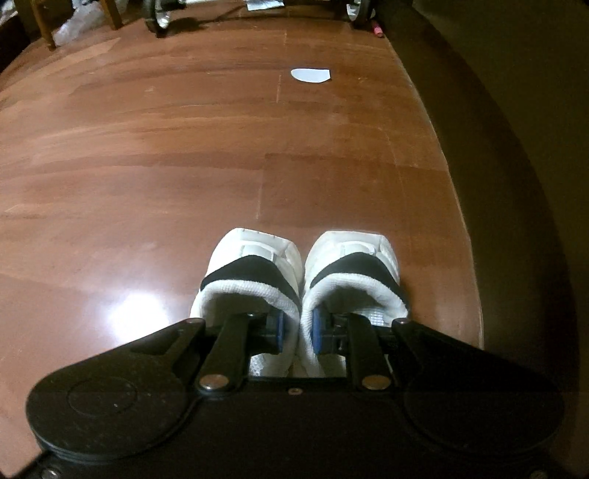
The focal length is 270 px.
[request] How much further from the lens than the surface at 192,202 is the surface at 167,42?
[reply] approximately 12.3 centimeters
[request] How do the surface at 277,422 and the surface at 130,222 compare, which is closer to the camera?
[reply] the surface at 277,422
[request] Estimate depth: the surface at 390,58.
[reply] approximately 32.0 centimeters
